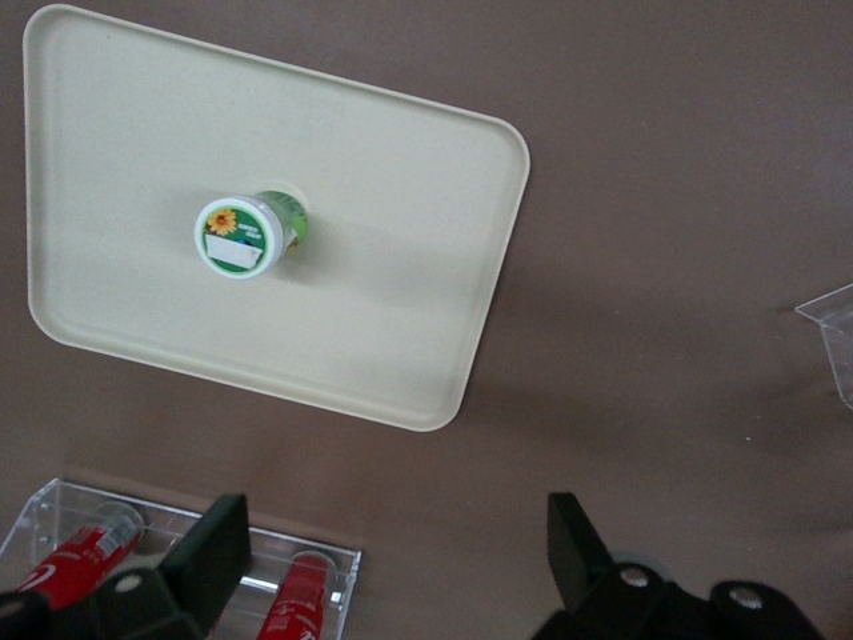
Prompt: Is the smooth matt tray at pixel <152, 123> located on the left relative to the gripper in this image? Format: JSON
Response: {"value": true}

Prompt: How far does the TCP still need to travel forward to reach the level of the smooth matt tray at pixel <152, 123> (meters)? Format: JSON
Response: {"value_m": 0.261}

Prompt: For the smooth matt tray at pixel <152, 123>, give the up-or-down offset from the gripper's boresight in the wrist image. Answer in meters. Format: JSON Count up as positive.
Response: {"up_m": 0.174}

